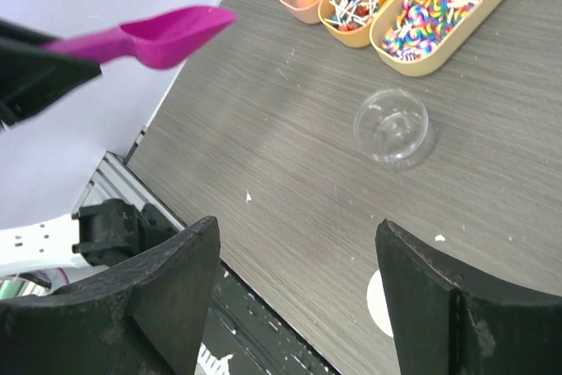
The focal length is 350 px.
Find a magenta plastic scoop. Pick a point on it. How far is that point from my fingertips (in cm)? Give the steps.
Where the fingertips would meet: at (296, 227), depth: about 14.9 cm
Magenta plastic scoop: at (160, 38), depth: about 34.0 cm
Ahead = object depth - fingertip depth = 34.0 - 14.9 = 19.1 cm
Right of the fingertips: about -13.7 cm
Down from the fingertips: about -16.1 cm
Total distance = sqrt(ahead^2 + right^2 + down^2) = sqrt(19.1^2 + (-13.7)^2 + (-16.1)^2) = 28.5 cm
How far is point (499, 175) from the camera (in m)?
0.374
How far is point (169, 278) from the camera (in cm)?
9.4
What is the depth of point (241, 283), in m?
0.500
